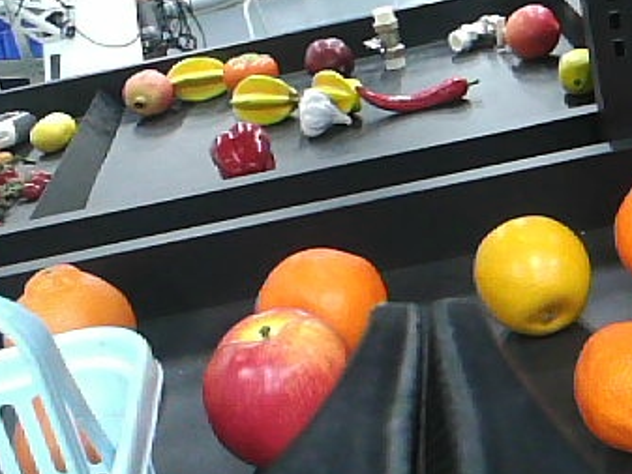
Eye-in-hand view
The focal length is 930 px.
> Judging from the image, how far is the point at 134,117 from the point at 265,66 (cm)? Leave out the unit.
25.9
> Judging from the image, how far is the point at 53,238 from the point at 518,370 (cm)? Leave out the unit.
51.7
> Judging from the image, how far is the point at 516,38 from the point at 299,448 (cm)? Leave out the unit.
128.7
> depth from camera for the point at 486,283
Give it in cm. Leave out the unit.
66.5
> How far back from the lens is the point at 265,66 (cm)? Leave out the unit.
147.0
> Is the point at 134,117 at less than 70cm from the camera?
No.
